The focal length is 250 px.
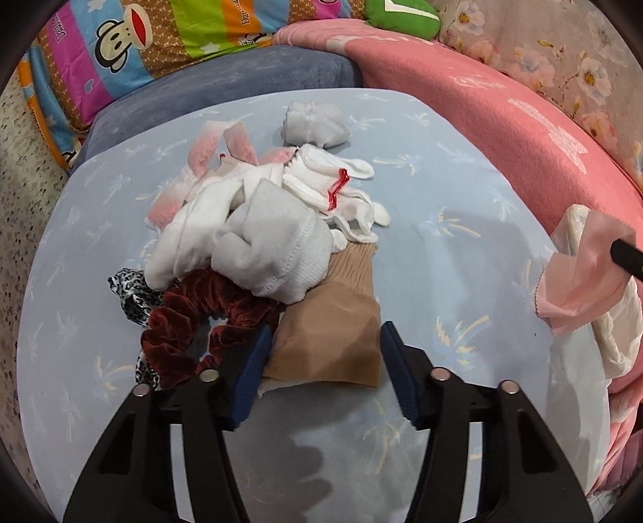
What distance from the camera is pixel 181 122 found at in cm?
27.3

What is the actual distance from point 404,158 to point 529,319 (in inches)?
7.56

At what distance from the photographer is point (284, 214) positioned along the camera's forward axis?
114 millimetres

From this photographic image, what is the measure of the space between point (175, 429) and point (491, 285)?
240 mm

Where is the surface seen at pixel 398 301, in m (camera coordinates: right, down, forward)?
(0.045, 0.024, 0.152)

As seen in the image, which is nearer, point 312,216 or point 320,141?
point 312,216

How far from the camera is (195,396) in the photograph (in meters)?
0.062

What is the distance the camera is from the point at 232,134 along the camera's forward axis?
0.152m

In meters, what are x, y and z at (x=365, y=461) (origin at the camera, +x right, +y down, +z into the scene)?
(0.021, 0.108, 0.102)

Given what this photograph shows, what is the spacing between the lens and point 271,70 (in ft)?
1.412

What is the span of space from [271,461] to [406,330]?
11.1 cm

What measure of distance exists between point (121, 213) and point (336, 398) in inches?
10.14

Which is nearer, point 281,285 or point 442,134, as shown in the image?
point 281,285

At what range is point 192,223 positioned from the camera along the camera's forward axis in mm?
127

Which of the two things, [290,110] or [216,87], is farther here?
[216,87]

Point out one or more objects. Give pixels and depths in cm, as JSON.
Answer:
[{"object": "grey-blue cushion", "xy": [225, 84], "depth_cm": 38.3}, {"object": "pale blue cushion", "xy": [461, 193], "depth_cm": 20.8}]

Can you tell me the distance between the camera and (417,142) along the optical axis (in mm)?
248

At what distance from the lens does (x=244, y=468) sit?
0.097 m
